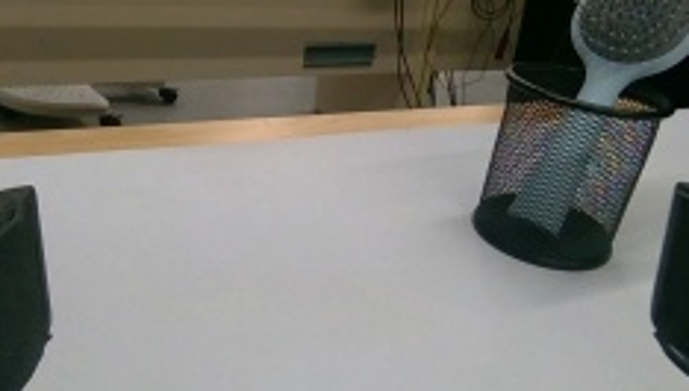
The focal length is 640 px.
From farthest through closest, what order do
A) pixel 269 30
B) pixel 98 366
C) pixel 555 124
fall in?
1. pixel 269 30
2. pixel 555 124
3. pixel 98 366

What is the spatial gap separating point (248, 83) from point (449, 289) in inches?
88.48

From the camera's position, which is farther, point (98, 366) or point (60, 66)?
point (60, 66)

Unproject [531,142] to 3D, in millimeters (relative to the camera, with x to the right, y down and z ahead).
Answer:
(101, -30, 362)

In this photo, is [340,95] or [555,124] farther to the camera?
[340,95]

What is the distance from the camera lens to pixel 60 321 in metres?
0.272

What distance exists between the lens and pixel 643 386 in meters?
0.296

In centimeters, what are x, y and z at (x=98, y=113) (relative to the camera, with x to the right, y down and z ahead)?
(-75.6, -25.4, 189.0)

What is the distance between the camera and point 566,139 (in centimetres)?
34.9

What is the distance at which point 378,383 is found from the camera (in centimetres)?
27.1

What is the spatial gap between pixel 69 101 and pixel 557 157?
1.793 meters

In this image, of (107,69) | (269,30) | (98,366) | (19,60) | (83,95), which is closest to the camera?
(98,366)

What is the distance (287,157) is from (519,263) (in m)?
0.180

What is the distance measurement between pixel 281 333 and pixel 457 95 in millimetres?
1636

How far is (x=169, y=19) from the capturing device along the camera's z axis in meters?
1.421

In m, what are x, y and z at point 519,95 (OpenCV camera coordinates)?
(0.095, -0.056, 0.362)

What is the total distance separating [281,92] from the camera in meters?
2.451

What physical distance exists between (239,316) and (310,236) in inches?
3.36

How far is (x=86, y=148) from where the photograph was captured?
47.9cm

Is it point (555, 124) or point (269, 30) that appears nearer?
point (555, 124)

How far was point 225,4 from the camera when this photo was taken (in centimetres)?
146.4

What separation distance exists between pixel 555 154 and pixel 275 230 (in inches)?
6.28

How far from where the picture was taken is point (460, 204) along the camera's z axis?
0.439 meters
